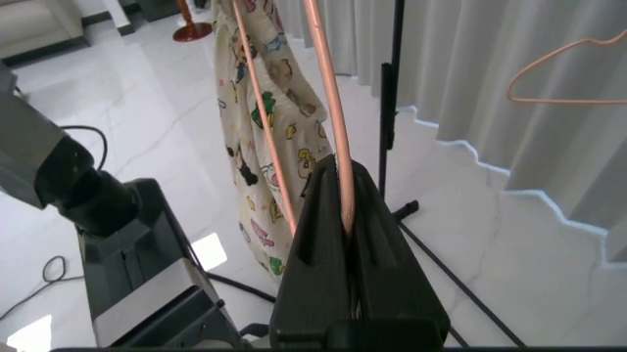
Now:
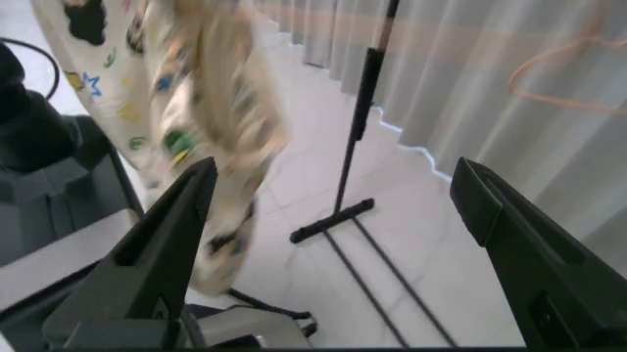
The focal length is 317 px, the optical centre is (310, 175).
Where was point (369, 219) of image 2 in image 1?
[416, 222]
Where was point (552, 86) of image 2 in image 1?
[592, 59]
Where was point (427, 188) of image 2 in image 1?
[473, 182]
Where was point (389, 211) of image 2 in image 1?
[436, 211]
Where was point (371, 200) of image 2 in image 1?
[415, 203]
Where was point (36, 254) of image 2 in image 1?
[120, 303]
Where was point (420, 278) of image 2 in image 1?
[476, 277]
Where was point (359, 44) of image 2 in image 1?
[382, 48]
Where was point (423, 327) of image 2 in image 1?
[482, 325]
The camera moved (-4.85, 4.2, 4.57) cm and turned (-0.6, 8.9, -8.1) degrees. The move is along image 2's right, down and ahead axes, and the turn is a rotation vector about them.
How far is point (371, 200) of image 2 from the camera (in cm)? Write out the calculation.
Match in image 1: (415, 203)
Lens distortion: small
Corrected for the turn = (415, 203) rotated by (0.6, -8.9, 8.1) degrees = (358, 209)
Disparity in x = 358 − 371 = -13 px
Pixels from centre = 358 − 310 = 48 px
Depth = (focal length × move right − pixels from centre × move ahead) ÷ disparity = (317 × (-4.85) − 48 × 4.57) ÷ (-13) = (-1537.45 − 219.36) ÷ (-13) = -1756.81 ÷ (-13) = 135.1 cm
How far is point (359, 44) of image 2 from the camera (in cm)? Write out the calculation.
Match in image 1: (382, 48)
Lens distortion: small
Corrected for the turn = (382, 48) rotated by (0.6, -8.9, 8.1) degrees = (349, 55)
Disparity in y = 55 − 44 = 11 px
Pixels from centre = 55 − 175 = -120 px
Depth = (focal length × move down − pixels from centre × move ahead) ÷ disparity = (317 × 4.2 − (-120) × 4.57) ÷ 11 = (1331.4 − (-548.4)) ÷ 11 = 1879.8 ÷ 11 = 170.9 cm
